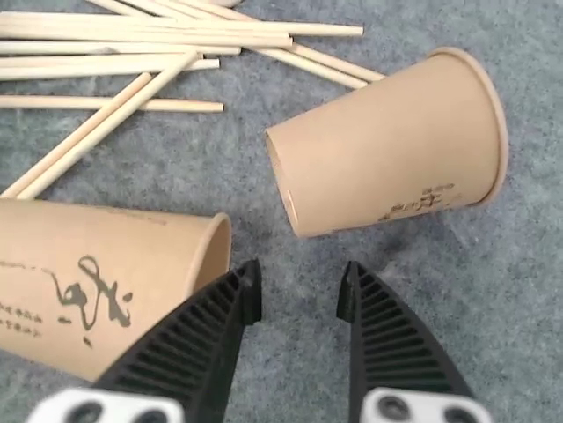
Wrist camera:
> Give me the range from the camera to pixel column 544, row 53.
Depth: 0.26 metres.
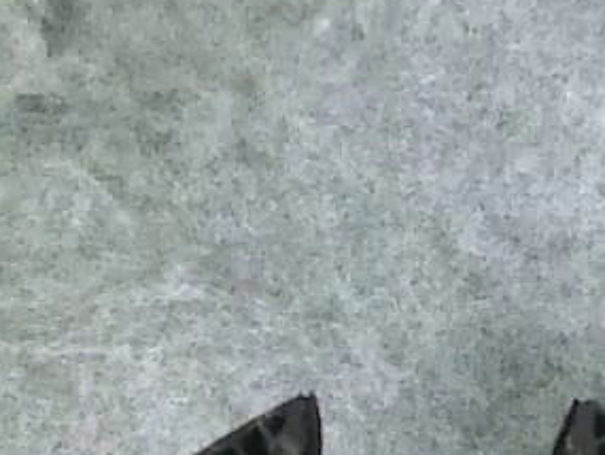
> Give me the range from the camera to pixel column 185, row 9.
Depth: 0.19 metres.
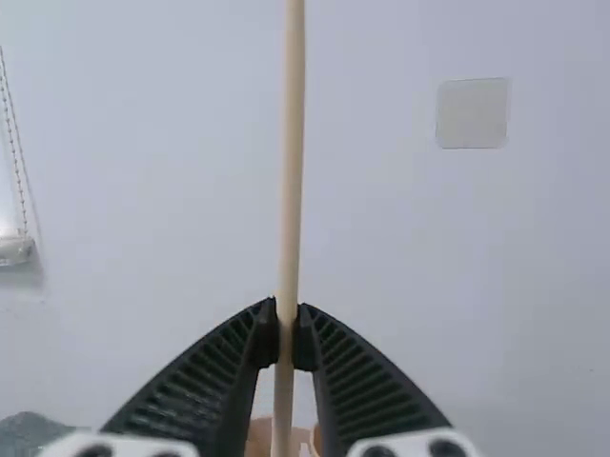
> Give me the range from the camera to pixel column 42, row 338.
Depth: 0.59 metres.
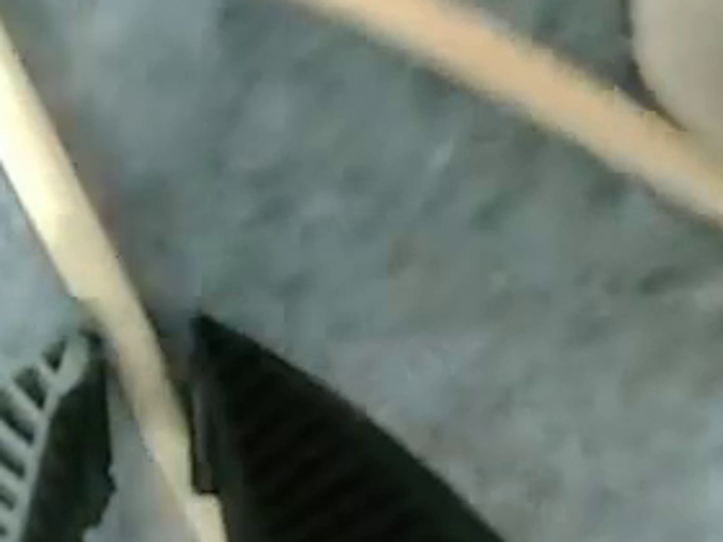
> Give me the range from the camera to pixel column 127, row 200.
Depth: 0.12 metres.
